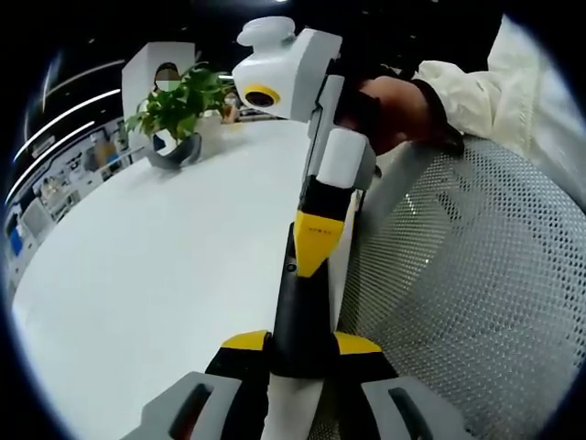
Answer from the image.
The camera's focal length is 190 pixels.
the surface at (x=162, y=203) ↔ the surface at (x=175, y=135) distance	32 cm
depth to the surface at (x=175, y=135)	44 cm
depth of the surface at (x=157, y=247)	19 cm
the surface at (x=195, y=283) camera depth	16 cm
lens-to-surface at (x=348, y=159) distance	9 cm
sensor-to-surface at (x=412, y=150) distance	17 cm
estimated depth of the surface at (x=162, y=203)	28 cm
